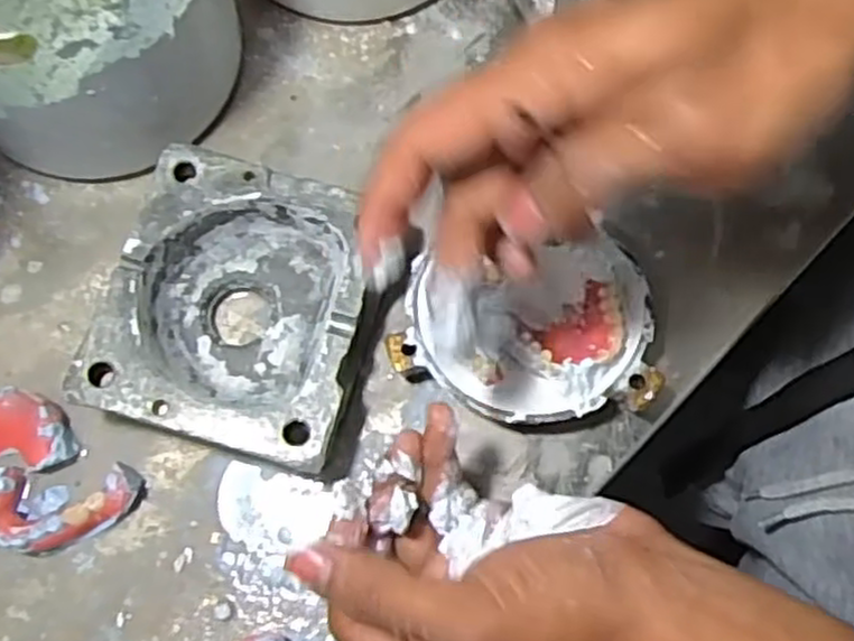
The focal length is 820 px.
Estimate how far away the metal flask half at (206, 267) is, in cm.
37.8
